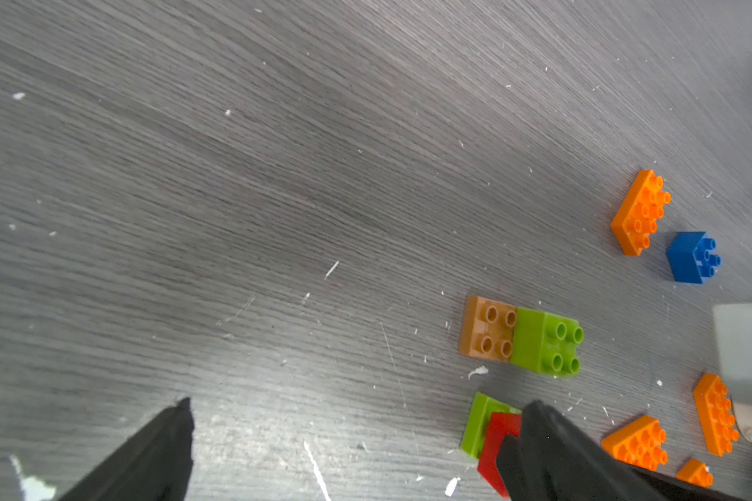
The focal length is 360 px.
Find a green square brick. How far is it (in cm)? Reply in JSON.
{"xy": [549, 335], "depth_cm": 19.9}
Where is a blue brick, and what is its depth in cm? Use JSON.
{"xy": [693, 260], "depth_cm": 30.4}
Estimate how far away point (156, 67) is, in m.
0.14
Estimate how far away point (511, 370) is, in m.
0.23
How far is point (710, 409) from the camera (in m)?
0.33
